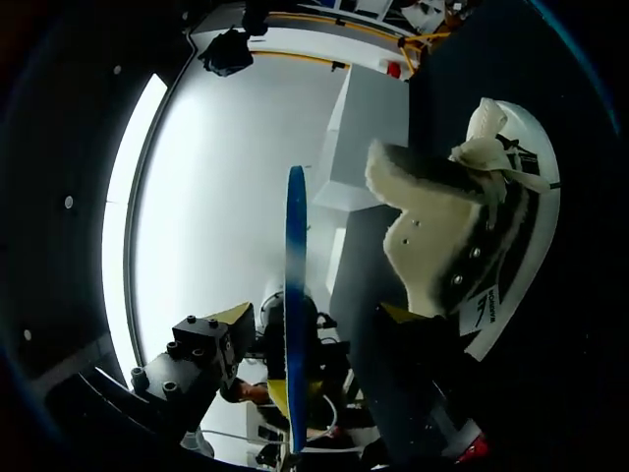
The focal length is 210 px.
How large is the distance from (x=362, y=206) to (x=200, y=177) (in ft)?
4.882

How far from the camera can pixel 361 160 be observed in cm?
35.0

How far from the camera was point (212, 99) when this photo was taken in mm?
1464

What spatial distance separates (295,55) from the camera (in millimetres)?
1029

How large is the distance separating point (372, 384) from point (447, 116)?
457 millimetres

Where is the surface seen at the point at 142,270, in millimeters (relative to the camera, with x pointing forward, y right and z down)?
(1473, -1696, 373)

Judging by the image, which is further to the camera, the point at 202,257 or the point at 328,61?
the point at 202,257

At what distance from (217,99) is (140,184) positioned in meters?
1.102

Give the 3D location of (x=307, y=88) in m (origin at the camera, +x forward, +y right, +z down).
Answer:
(1.527, -0.079, -1.274)

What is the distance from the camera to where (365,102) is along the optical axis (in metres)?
0.346

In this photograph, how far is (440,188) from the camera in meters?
0.085

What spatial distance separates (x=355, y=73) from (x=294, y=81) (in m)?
1.589

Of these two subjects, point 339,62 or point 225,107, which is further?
point 225,107

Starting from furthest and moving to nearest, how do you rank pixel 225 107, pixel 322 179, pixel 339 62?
pixel 225 107 > pixel 339 62 > pixel 322 179

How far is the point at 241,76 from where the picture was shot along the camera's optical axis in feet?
4.832

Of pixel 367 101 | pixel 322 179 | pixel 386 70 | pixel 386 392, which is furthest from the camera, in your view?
pixel 386 70

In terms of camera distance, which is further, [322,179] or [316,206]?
[316,206]

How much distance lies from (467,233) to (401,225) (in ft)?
0.238

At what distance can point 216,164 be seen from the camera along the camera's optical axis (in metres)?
1.502

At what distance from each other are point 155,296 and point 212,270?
0.763 meters

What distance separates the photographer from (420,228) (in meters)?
0.156

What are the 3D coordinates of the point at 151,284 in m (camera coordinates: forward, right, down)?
(1.487, -1.573, 0.498)

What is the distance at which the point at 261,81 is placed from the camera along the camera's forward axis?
1.492m
